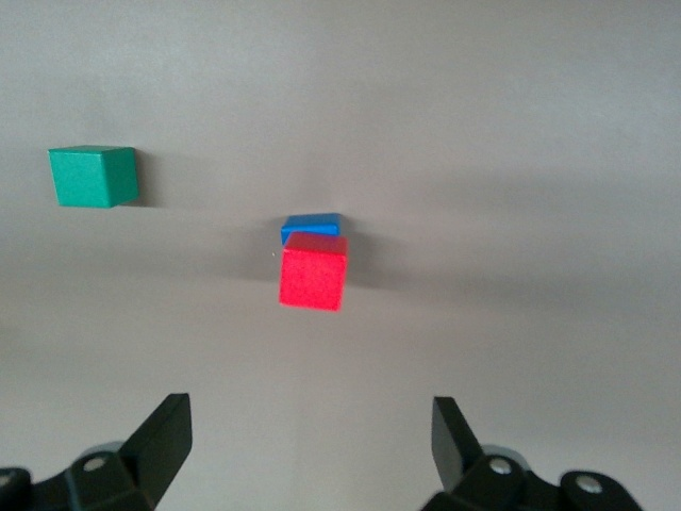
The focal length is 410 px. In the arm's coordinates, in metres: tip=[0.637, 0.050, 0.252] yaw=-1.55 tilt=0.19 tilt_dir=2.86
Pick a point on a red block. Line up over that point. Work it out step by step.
Red block: at (315, 258)
Going straight down, the gripper lands at: (339, 271)
Offset right in the image ≈ -0.018 m
Offset up in the image ≈ 0.011 m
Image right, in the arm's axes = (cos(yaw), sin(yaw)) = (cos(-1.55), sin(-1.55)) = (0.021, -1.000)
Image up, in the arm's axes = (-sin(yaw), cos(yaw)) = (1.000, 0.021)
Move = offset right × image right + offset up × image up = -0.018 × (0.021, -1.000) + 0.011 × (1.000, 0.021) = (0.011, 0.018) m
New position = tip + move = (0.637, 0.050) + (0.011, 0.018) = (0.648, 0.068) m
Length of the move = √(0.011² + 0.018²) = 0.021 m
Already lined up (within 0.02 m)? 0.021 ≥ 0.02, so no
